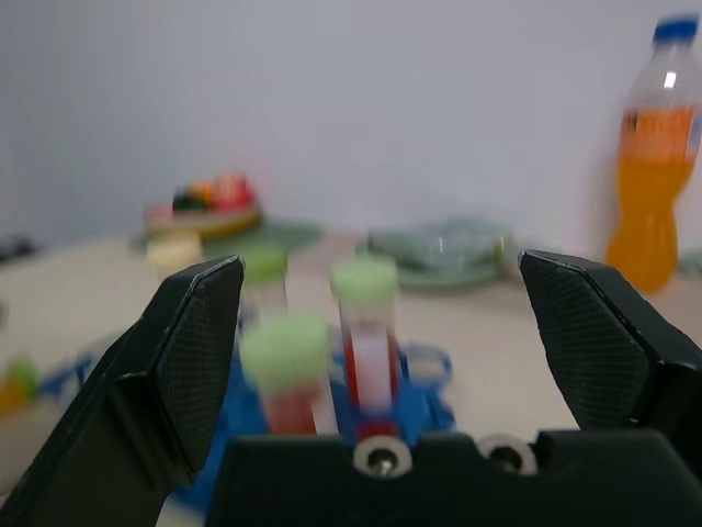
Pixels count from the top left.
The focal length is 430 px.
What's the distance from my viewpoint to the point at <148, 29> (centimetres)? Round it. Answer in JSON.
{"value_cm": 80}
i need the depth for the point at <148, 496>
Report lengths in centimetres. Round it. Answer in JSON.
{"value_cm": 6}
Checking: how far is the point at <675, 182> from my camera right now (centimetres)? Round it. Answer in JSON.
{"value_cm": 40}
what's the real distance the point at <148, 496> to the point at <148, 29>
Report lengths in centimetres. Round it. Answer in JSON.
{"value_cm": 94}
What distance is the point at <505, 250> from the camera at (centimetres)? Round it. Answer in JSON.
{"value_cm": 47}
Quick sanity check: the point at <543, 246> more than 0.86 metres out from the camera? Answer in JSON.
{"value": false}
